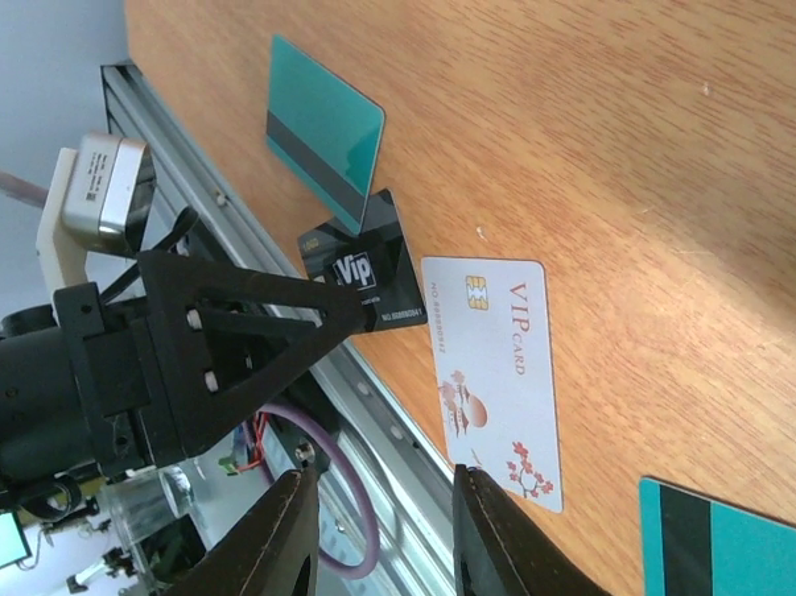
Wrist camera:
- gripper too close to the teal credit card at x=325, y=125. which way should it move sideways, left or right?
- Right.
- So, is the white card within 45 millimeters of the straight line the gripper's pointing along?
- Yes.
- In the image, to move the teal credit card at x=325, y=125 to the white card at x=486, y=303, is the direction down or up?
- Down.
